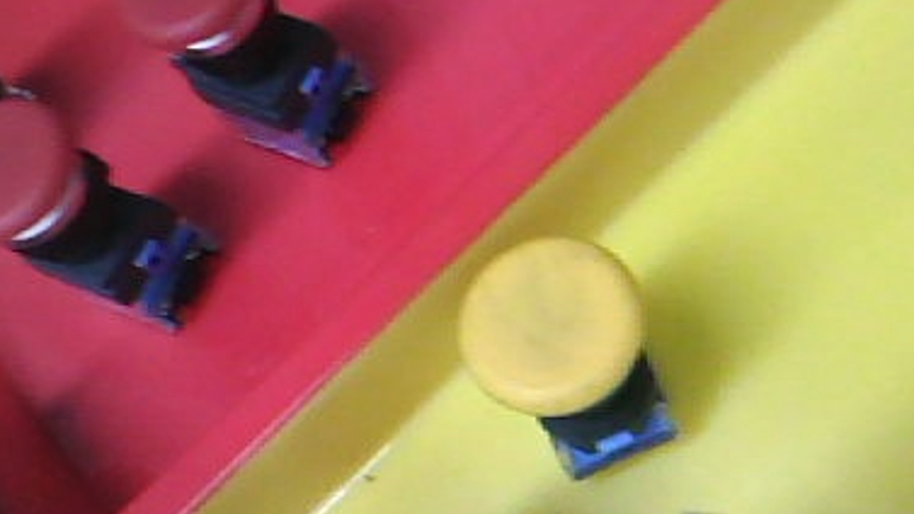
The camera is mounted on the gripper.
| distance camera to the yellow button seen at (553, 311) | 241 mm |
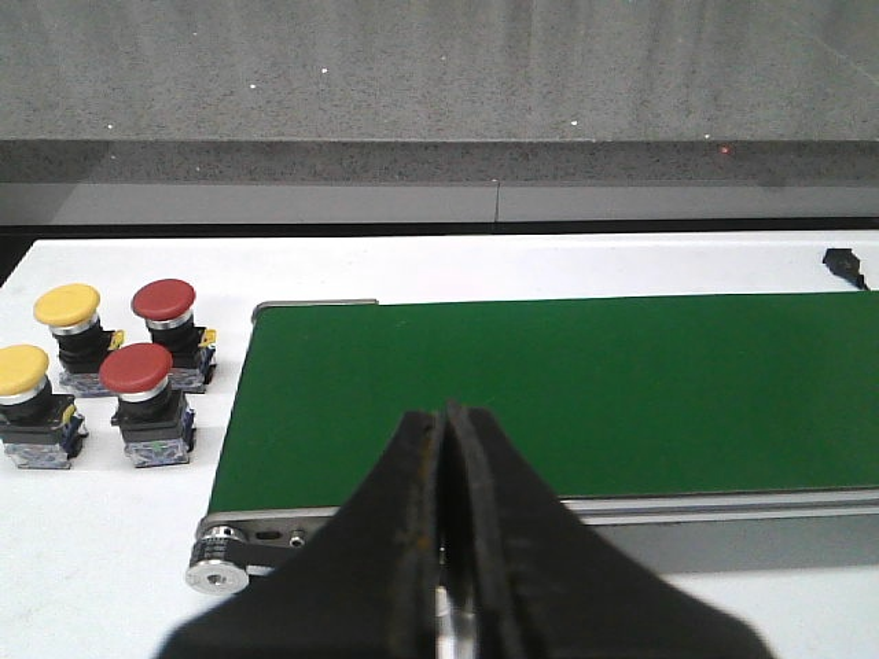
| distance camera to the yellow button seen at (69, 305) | 422 mm |
